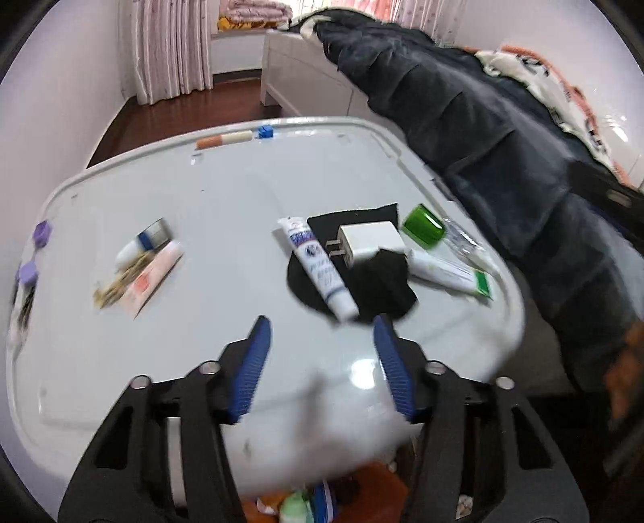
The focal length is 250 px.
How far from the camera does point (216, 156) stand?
293 millimetres

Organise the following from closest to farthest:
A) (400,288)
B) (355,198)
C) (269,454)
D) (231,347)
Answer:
1. (231,347)
2. (269,454)
3. (400,288)
4. (355,198)

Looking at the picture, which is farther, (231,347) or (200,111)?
(200,111)

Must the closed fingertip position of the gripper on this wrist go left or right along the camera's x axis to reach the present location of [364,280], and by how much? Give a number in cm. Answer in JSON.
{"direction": "right", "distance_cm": 3.2}

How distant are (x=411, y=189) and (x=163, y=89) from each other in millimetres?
1846

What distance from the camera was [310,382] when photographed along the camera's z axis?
0.542ft

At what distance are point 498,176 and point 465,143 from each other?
7.4cm

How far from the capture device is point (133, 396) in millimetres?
52

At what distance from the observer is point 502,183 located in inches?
10.05

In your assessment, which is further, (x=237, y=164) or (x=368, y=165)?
(x=368, y=165)

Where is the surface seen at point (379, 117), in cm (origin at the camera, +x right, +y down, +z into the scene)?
(12.2, -31.4, 46.5)

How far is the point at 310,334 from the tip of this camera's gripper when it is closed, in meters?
0.06

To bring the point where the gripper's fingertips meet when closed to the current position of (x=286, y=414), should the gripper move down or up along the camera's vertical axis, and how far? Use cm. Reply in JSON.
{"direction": "down", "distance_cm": 7.3}

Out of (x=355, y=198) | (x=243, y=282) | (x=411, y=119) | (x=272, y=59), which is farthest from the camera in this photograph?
(x=272, y=59)

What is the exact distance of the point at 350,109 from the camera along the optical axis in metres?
0.55

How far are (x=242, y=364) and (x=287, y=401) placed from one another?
99mm

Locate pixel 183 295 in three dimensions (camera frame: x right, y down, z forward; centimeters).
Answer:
(-12.0, 2.9, 18.7)

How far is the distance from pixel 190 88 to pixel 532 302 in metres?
2.05

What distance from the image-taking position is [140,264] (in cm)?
18.9

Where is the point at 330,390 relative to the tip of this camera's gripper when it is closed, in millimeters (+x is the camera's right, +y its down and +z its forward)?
(5, 59, 33)

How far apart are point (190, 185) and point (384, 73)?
402 millimetres

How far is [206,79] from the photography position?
4.147 ft

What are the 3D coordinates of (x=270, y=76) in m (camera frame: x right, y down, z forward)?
(-0.273, -0.952, 0.988)

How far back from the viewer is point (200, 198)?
25.0cm

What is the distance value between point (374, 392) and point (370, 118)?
1.800ft

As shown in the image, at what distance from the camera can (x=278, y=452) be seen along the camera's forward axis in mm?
131

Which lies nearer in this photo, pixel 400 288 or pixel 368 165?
pixel 400 288
